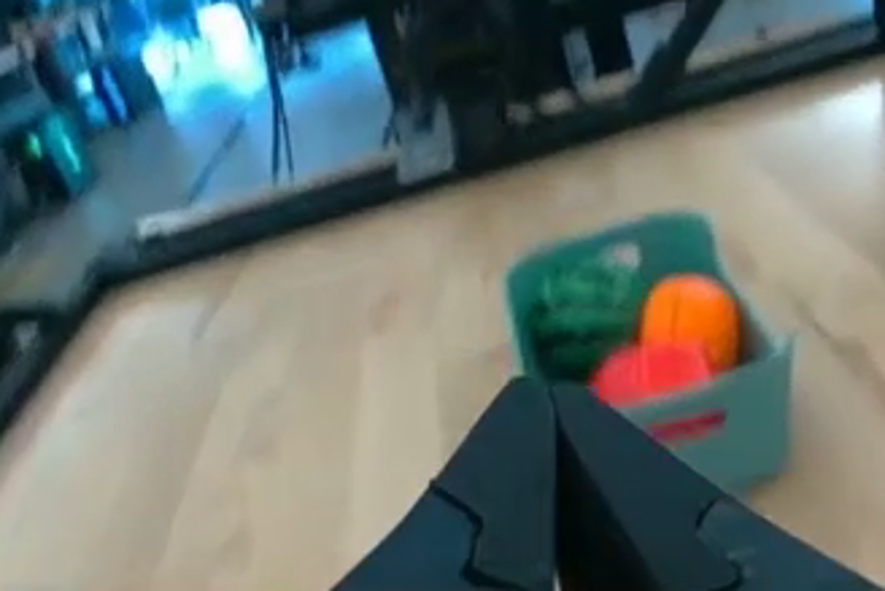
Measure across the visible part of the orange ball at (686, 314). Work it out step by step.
Real size ≈ 4.2 cm
Edges: (646, 300), (740, 333)
Size in the image = √((740 - 646)² + (333 - 300)²) = 100 px
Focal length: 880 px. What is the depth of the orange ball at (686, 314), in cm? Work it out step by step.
Depth = focal length × real size / size in the image = 880 × 4.2 / 100 = 37.0 cm
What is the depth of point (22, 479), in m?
0.519
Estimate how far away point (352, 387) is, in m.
0.503
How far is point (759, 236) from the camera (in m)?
0.517
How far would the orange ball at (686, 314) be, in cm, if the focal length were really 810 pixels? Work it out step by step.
Depth = focal length × real size / size in the image = 810 × 4.2 / 100 = 34.0 cm
